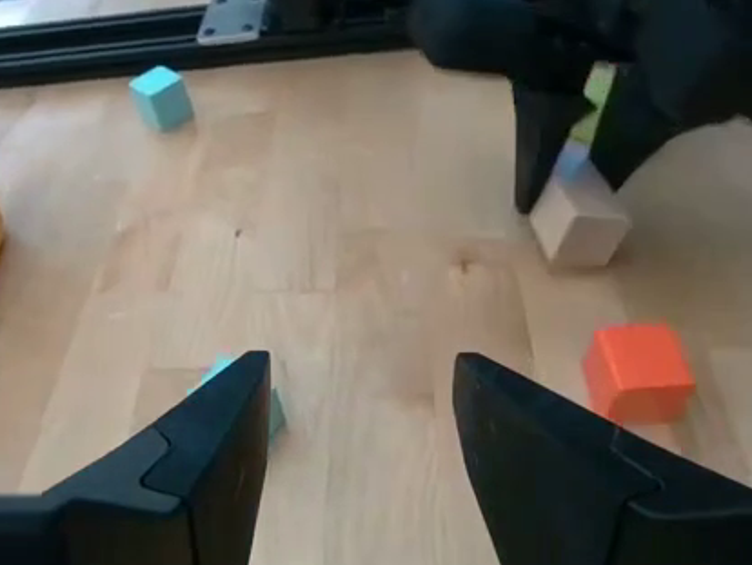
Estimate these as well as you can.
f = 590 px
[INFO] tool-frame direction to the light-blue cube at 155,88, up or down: up
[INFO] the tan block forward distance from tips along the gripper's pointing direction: 17.2 centimetres
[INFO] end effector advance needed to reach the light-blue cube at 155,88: 33.5 centimetres
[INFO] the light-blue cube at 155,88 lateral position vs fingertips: left by 11.8 centimetres
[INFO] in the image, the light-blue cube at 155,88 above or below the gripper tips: above
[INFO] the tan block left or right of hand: right
